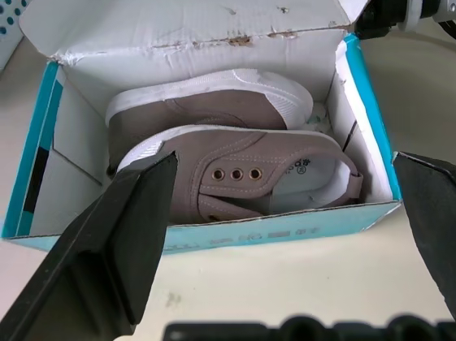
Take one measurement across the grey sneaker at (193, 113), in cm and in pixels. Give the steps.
Physical size: about 14.3 cm
Endpoints: (109, 134), (303, 87)
Size in pixels = sqrt((303 - 109)^2 + (134 - 87)^2) = 200 px
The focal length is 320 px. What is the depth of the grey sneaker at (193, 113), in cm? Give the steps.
Depth = focal length * physical size / size in pixels = 320 * 14.3 / 200 = 22.9 cm
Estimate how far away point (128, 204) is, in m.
0.068
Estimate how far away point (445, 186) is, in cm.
7.7
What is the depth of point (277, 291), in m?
0.219
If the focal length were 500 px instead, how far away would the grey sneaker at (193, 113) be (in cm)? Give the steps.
Depth = focal length * physical size / size in pixels = 500 * 14.3 / 200 = 35.8 cm
